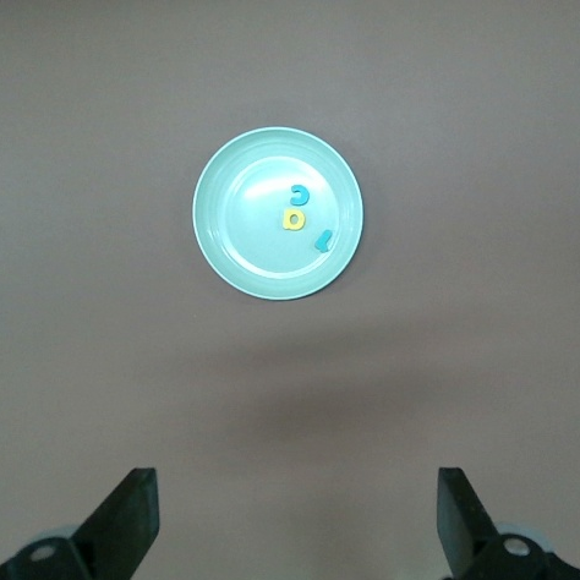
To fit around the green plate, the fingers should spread 0.20 m.
